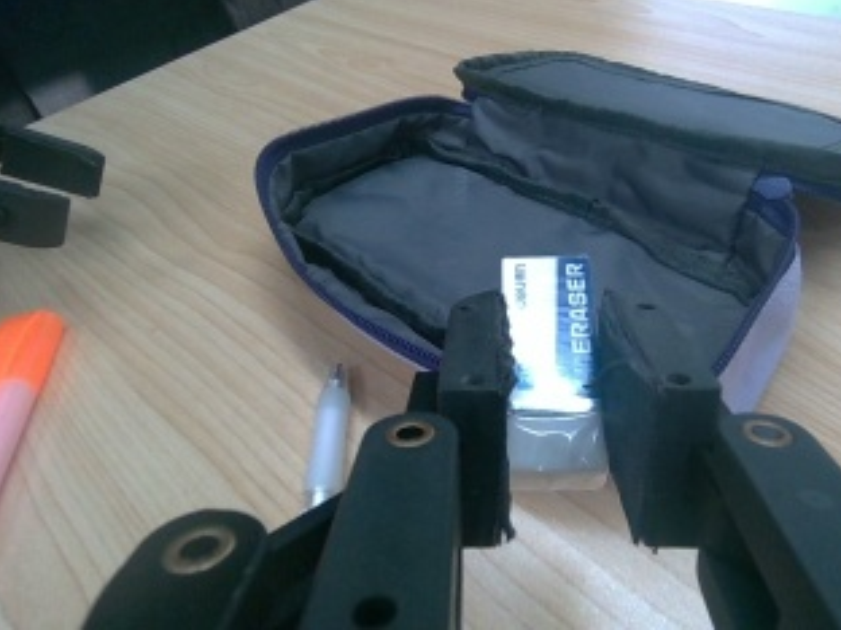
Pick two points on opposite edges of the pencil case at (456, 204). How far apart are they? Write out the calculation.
Physical span ≈ 20.8 cm
Opposite edges: (258, 176), (797, 252)
Span in pixels = √((797 − 258)² + (252 − 176)²) = 544 px
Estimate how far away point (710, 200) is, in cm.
22.9
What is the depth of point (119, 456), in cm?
20.9
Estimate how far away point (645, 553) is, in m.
0.165
